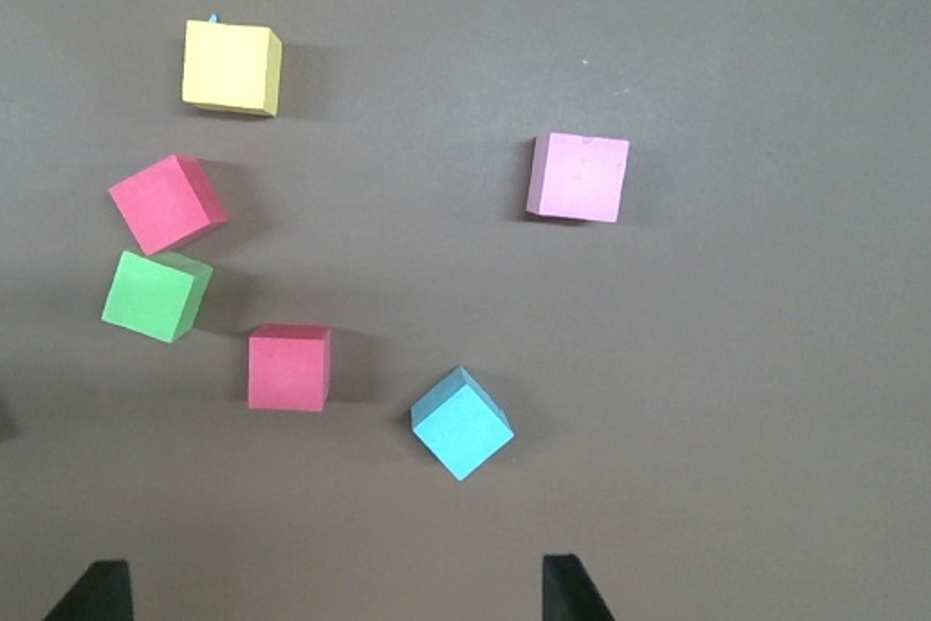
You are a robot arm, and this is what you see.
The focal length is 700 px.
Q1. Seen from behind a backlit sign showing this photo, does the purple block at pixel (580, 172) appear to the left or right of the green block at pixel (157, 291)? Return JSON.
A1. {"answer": "left"}

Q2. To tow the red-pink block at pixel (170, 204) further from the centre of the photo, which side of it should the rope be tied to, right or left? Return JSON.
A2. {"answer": "left"}

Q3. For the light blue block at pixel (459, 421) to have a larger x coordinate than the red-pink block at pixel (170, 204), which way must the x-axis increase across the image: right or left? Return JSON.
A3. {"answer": "right"}

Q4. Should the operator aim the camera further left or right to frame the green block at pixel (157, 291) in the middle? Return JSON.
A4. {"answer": "left"}

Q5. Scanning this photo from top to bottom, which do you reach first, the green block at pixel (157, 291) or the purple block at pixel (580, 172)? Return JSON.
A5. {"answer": "the purple block"}

